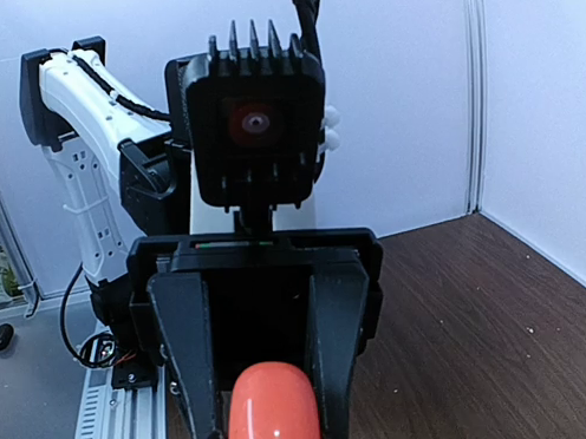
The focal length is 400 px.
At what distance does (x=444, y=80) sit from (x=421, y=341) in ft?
1.808

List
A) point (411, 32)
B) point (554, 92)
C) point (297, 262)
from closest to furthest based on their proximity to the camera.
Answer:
point (297, 262)
point (554, 92)
point (411, 32)

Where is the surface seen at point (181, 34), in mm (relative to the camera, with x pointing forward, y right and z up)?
(615, -185, 316)

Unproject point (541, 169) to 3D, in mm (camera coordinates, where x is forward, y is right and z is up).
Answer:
(678, 486, 102)

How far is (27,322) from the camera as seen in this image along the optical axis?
64.4 cm

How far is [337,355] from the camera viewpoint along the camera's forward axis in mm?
119

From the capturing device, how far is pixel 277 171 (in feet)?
0.424

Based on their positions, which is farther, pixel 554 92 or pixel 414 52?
pixel 414 52

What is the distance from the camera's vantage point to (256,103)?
4.17 inches

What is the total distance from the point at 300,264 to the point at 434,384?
40.5cm

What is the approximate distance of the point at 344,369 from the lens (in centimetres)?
11.6

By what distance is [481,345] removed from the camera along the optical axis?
504 mm

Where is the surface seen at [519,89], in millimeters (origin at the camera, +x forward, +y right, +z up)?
(689, 454, 263)

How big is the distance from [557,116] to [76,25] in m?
0.855

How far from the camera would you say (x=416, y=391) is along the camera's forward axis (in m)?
0.453

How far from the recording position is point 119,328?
0.522 meters

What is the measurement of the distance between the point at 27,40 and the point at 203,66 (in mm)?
663

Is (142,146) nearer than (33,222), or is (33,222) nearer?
(142,146)

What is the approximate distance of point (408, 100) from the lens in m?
0.779

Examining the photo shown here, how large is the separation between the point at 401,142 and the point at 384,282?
311 mm

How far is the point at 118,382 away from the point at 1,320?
38.8 cm

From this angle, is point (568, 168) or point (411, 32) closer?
point (568, 168)

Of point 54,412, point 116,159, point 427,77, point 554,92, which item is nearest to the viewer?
point 116,159
